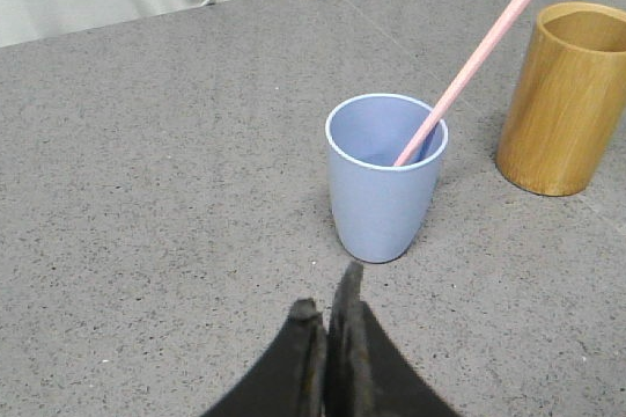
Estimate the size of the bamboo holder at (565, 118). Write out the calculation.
True size ~ 15.1 cm
Edge pixels: (540, 194), (603, 6)
Size in pixels = sqrt((603 - 540)**2 + (194 - 6)**2) = 198 px
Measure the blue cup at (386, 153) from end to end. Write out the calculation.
True size ~ 11.9 cm
Edge pixels: (386, 94), (386, 261)
Size in pixels = 261 - 94 = 167 px
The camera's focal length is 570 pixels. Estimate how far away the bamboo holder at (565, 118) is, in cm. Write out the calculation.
Distance = focal length * true size / size in pixels = 570 * 15.1 / 198 = 43.5 cm
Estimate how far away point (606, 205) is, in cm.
47.0
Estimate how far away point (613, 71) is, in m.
0.391
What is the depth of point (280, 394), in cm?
8.1
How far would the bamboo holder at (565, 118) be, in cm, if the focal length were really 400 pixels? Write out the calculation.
Distance = focal length * true size / size in pixels = 400 * 15.1 / 198 = 30.5 cm
